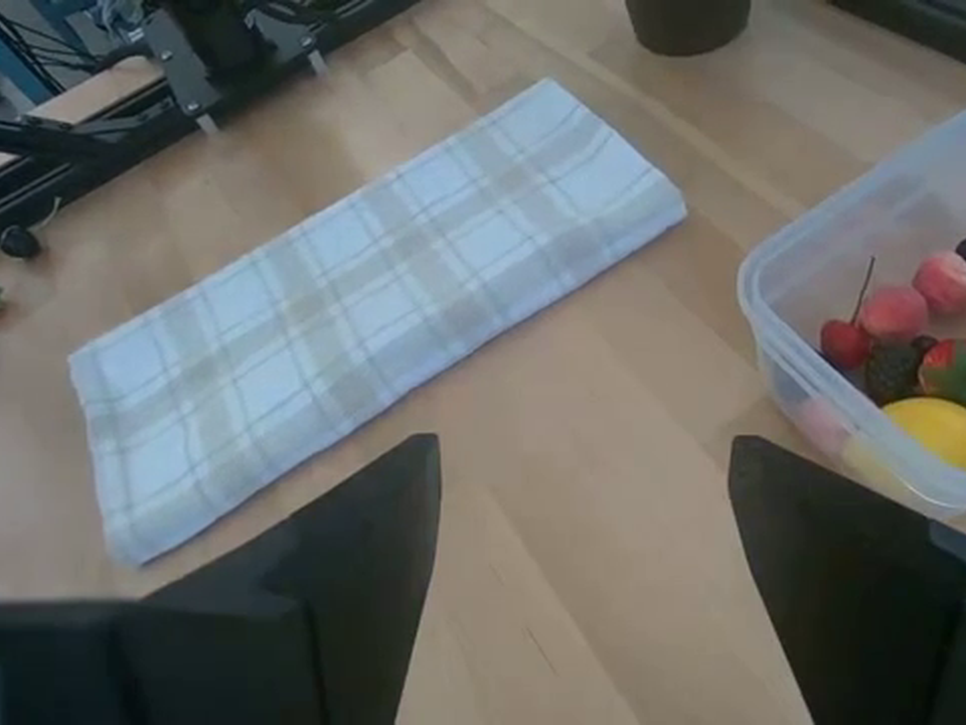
closer to viewer the cloth at (258,365) vs the dark pot ... The cloth.
the cloth at (258,365) end-to-end length ... 35.7 centimetres.
measured depth of the produce at (950,282) ... 30.0 centimetres.
